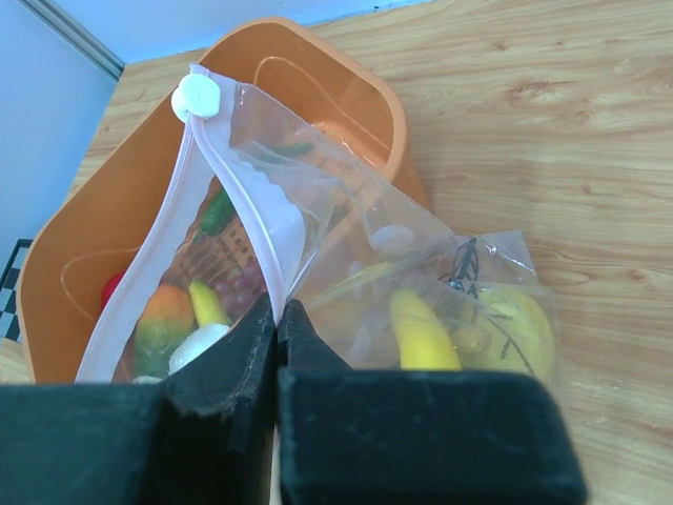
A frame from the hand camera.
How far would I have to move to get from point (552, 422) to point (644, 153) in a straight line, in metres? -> 0.447 m
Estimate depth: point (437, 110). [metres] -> 0.501 m
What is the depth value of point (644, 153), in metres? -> 0.398 m
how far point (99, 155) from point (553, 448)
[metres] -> 0.889 m
